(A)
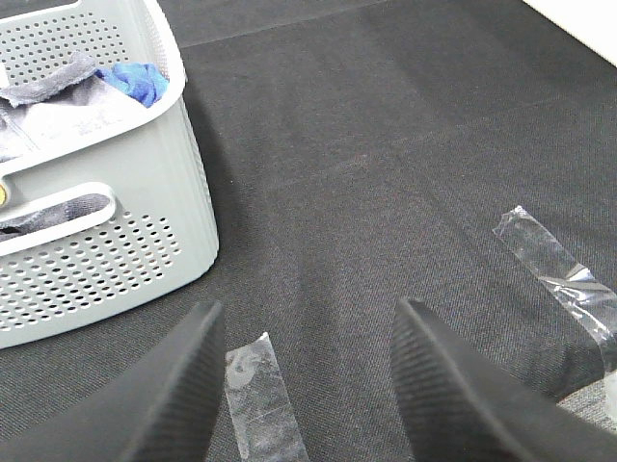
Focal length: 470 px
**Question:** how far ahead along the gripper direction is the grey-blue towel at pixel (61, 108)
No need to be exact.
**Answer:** That'd be 37 cm.

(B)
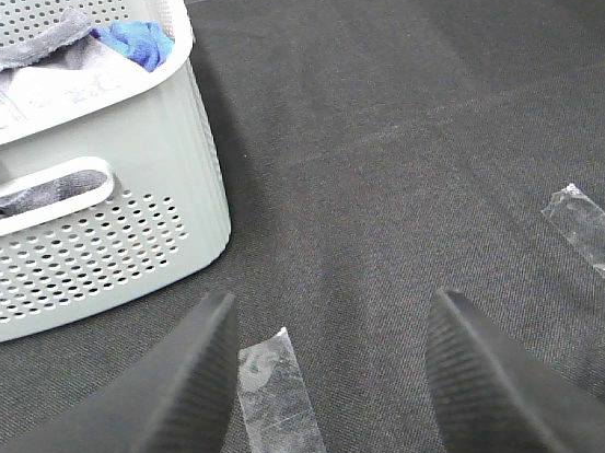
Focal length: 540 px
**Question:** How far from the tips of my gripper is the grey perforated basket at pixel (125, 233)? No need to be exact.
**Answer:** 28 cm away.

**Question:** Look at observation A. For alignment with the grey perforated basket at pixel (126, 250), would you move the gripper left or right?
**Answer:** Should be left.

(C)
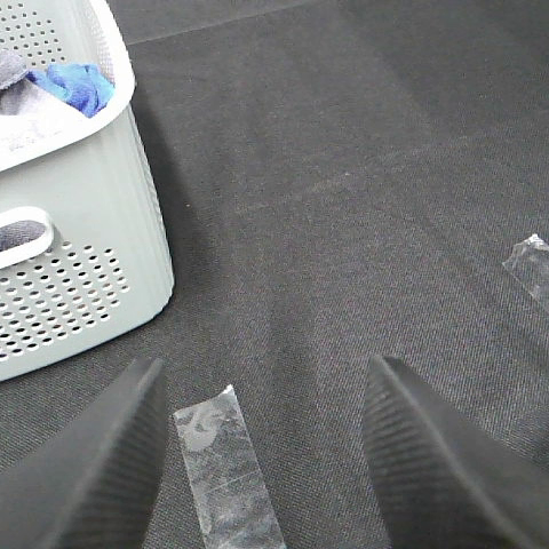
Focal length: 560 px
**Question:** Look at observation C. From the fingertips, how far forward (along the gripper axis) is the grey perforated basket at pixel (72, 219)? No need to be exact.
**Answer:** The grey perforated basket at pixel (72, 219): 21 cm.

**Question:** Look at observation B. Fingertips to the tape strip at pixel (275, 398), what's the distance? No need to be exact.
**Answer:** Approximately 28 cm.

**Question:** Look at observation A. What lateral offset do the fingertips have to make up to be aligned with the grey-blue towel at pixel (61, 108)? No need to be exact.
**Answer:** 23 cm left to line up with the grey-blue towel at pixel (61, 108).

